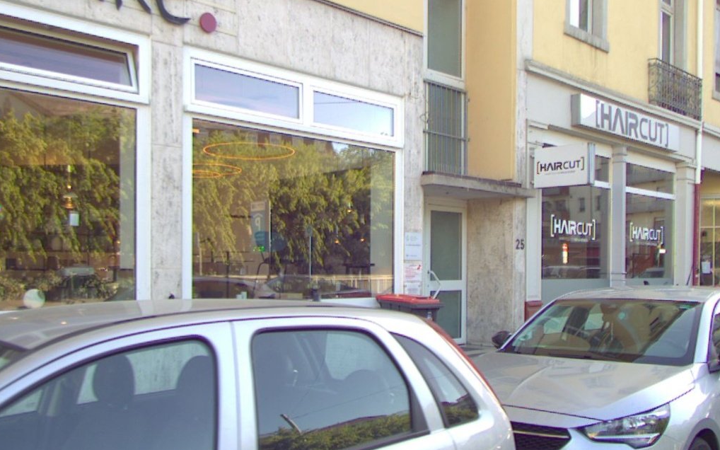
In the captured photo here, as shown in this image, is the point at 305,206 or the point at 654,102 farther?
the point at 654,102

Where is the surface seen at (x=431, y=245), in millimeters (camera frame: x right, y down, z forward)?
(1080, 301, 10842)

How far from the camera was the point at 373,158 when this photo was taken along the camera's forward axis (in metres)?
9.53

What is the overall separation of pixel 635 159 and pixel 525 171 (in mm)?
3798

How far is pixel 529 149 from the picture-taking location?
11.3 m

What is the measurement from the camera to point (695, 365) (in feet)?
14.1

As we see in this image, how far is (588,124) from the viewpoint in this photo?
12.6 m

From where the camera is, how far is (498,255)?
36.5 feet

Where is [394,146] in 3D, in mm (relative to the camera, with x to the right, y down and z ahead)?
(419, -956, 9057)

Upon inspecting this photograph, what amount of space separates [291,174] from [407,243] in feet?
8.63

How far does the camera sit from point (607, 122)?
41.6 ft

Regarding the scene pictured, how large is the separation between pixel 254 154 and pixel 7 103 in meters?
4.27

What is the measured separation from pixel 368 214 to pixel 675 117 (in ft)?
27.9

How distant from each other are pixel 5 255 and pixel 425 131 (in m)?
6.85

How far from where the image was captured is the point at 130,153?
269 inches

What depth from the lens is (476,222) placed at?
11451mm

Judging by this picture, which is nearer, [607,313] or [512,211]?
[607,313]

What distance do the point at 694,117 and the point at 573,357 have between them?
12612 millimetres

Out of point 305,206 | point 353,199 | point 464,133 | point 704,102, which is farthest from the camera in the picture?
point 704,102

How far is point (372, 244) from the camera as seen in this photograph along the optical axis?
953cm

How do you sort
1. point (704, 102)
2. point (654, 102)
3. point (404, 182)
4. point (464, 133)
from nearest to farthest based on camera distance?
point (404, 182)
point (464, 133)
point (654, 102)
point (704, 102)

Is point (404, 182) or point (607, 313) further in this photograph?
point (404, 182)

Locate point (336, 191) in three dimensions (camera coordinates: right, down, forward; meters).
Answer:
(-0.35, -0.45, 10.16)
